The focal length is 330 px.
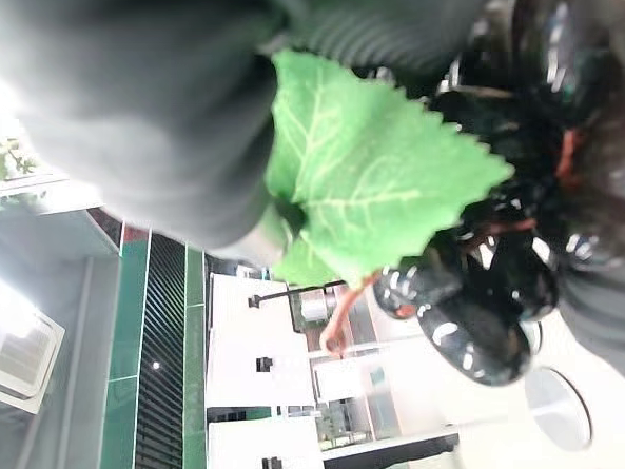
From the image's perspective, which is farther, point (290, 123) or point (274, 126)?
point (290, 123)

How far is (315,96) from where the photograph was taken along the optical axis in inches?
3.51

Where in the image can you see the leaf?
(370,184)

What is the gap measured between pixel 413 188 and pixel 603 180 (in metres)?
0.052

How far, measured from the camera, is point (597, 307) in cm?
11.7

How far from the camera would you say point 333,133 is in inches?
3.58

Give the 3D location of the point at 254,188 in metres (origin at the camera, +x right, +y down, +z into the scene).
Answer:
(-0.012, -0.010, 0.069)

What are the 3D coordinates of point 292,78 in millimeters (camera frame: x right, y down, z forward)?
(-5, -40, 87)

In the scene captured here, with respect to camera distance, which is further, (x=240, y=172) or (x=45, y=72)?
(x=240, y=172)

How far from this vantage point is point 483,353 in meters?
0.102

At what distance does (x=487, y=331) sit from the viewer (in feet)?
0.333

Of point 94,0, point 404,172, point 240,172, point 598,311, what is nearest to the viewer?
point 94,0

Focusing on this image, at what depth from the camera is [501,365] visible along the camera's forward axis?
4.02 inches

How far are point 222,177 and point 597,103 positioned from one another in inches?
3.85

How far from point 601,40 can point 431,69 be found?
1.65 inches

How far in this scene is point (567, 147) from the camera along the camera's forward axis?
3.94 inches

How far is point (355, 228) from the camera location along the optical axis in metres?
0.097
